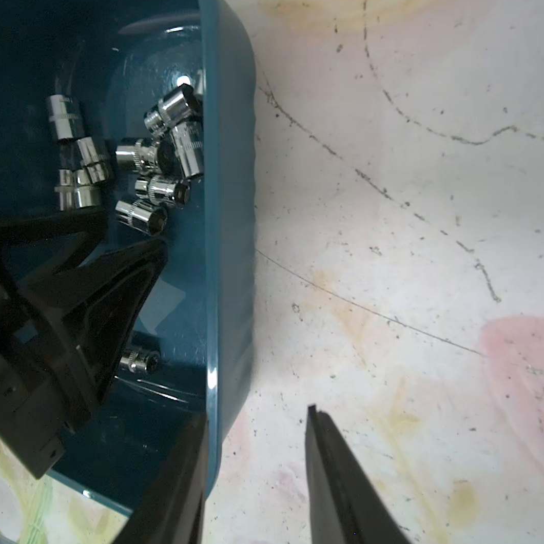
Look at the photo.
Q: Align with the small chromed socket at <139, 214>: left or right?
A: Left.
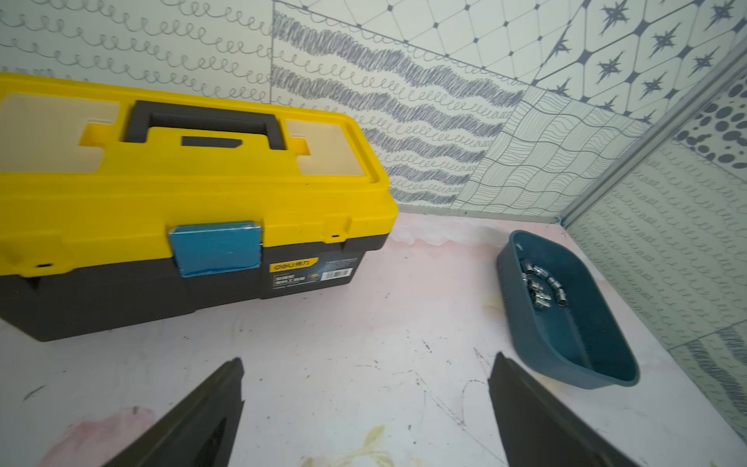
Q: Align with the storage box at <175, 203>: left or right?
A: Left.
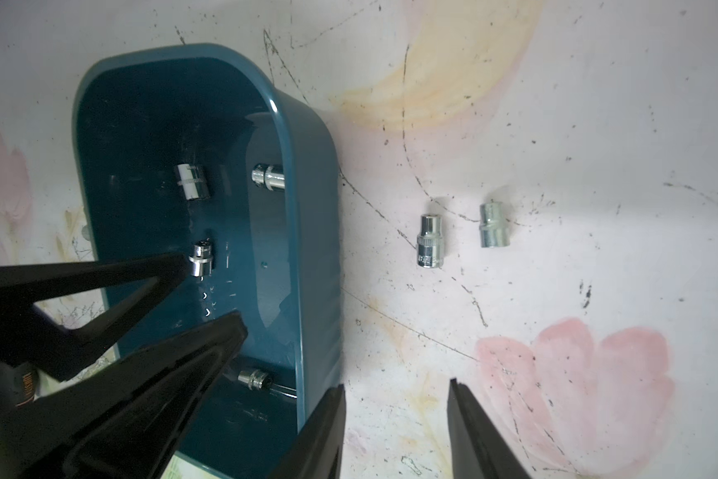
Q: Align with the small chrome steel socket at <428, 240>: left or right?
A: Right.
